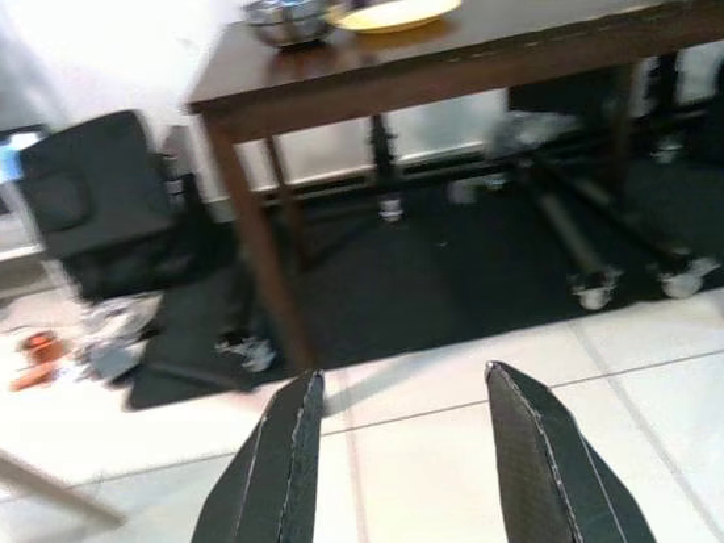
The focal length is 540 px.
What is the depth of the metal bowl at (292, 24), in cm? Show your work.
Real size ≈ 12.6 cm
Edge pixels: (247, 24), (330, 24)
Apparent size = 330 - 247 = 83 px
Distance from the camera = focal length × real size / apparent size = 540 × 12.6 / 83 = 82.0 cm
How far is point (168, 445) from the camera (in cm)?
105.2
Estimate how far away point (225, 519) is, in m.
0.071
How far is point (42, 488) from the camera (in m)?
0.789
